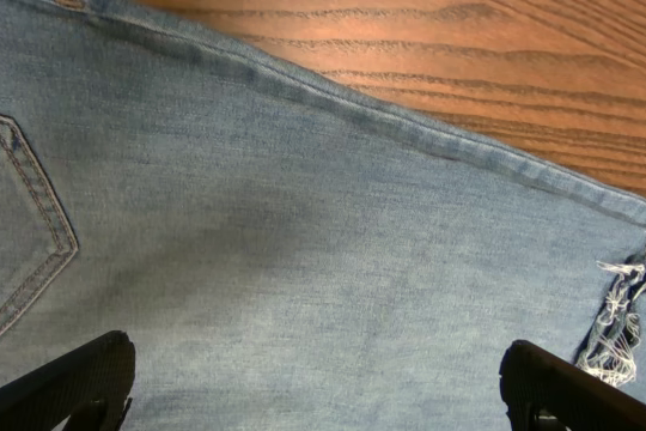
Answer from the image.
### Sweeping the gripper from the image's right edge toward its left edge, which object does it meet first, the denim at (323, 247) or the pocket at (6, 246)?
the denim

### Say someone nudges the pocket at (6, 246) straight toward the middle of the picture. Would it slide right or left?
right

